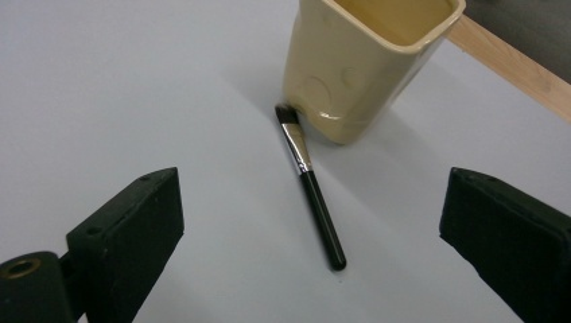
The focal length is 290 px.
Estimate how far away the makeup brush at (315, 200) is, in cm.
22.7
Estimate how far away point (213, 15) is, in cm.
29.4
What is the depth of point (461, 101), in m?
0.289
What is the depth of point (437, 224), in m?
0.225
